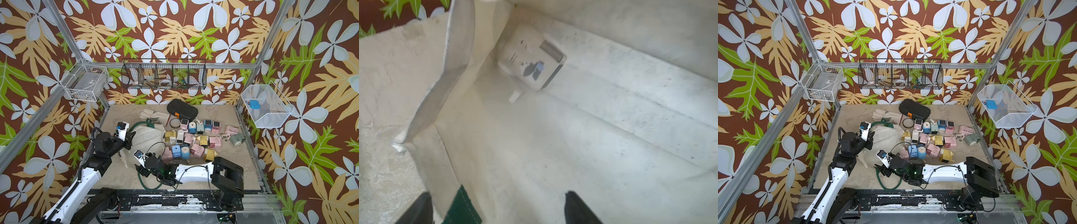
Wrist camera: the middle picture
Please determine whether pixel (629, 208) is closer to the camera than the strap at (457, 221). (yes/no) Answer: No
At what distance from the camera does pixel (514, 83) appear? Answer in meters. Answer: 0.303 m
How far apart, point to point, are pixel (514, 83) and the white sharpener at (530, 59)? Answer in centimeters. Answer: 4.5 cm
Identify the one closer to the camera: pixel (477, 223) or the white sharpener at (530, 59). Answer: Pixel (477, 223)
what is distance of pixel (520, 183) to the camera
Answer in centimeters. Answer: 23.5 cm
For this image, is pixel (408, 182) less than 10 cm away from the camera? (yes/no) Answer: No
